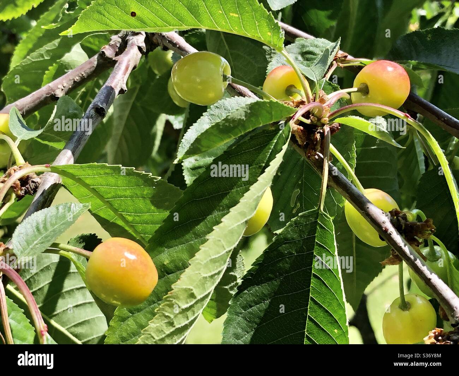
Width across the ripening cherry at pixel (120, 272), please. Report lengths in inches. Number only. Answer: 0.7
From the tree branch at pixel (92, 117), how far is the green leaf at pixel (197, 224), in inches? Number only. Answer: 2.1
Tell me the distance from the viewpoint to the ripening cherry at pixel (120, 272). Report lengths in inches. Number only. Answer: 7.4
